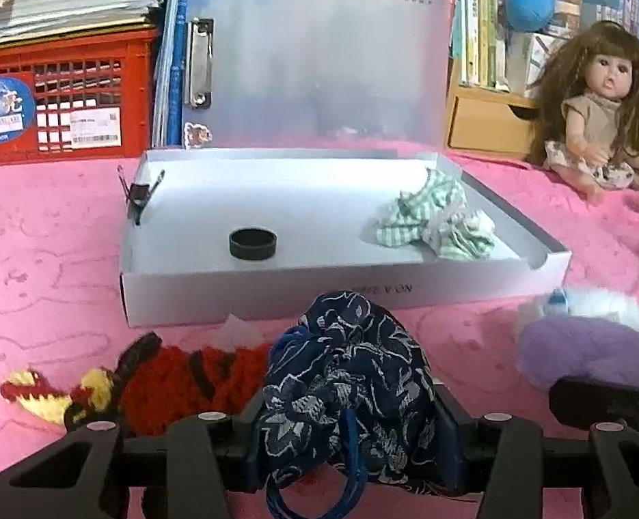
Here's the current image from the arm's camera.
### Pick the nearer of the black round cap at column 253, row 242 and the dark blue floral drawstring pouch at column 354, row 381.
The dark blue floral drawstring pouch.

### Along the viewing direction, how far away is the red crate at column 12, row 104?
Around 48.8 cm.

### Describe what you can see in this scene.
A shallow white box holds a green checked cloth, a round black item and a small dark clip. In front of it is a bunched navy fabric item with a white leaf pattern, beside a red fuzzy item and some fluffy white and purple things. Behind the box are a clear clipboard, a red basket of papers, a small shelf of books and a long-haired doll.

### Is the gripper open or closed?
Closed around the navy fabric item

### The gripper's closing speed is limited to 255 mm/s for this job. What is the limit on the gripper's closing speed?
255 mm/s

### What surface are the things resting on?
A pink cloth-covered surface

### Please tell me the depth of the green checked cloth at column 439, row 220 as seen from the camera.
Around 36.0 cm.

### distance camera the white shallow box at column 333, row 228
Around 40.6 cm.

